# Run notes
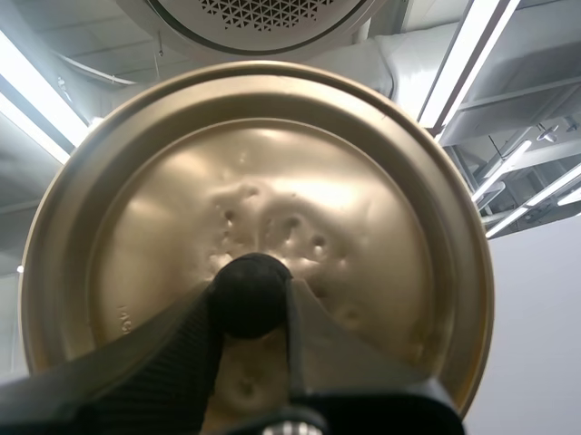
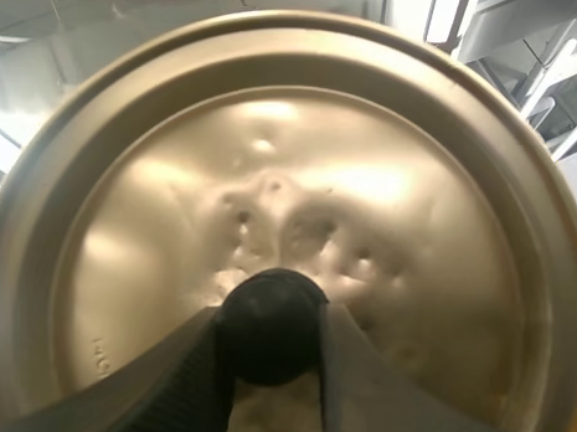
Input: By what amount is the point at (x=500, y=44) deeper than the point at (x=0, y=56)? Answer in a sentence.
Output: The range offset of the point at (x=500, y=44) beyond the point at (x=0, y=56) is 0.60 m.
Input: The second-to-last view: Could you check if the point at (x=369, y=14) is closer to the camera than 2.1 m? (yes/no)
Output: Yes.
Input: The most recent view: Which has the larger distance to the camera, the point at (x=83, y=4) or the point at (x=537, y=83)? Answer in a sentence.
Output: For the point at (x=83, y=4) versus the point at (x=537, y=83), the deeper object is the point at (x=537, y=83).
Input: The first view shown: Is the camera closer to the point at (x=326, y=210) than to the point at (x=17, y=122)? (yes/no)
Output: Yes.
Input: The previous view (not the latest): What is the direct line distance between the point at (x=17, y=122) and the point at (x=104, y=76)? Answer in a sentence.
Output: The actual distance between the point at (x=17, y=122) and the point at (x=104, y=76) is close to 0.63 m.
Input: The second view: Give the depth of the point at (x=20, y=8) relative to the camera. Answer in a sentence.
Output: The picture puts the point at (x=20, y=8) at a depth of 1.99 m.
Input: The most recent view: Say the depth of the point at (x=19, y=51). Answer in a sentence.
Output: Measured from the camera, the point at (x=19, y=51) is 1.94 m away.
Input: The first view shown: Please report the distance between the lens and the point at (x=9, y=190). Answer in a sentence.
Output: Looking through the camera, the point at (x=9, y=190) is about 2.10 m away.
